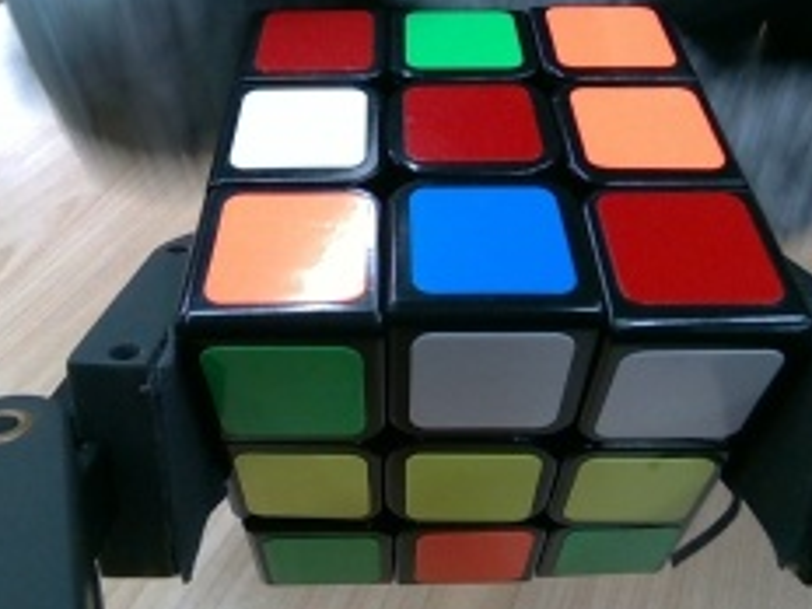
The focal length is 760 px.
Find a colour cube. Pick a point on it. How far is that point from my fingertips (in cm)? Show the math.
Where the fingertips would meet: at (448, 282), depth ≈ 11.2 cm
Colour cube: at (498, 330), depth ≈ 7.6 cm
Ahead = object depth − fingertip depth = 7.6 − 11.2 = -3.6 cm
Right of the fingertips ≈ 0.2 cm
Down from the fingertips ≈ 0.4 cm
Total distance = √(ahead² + right² + down²) = √((-3.6)² + 0.2² + 0.4²) = 3.6 cm
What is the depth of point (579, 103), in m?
0.094
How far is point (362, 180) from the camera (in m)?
0.086
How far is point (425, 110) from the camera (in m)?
0.094
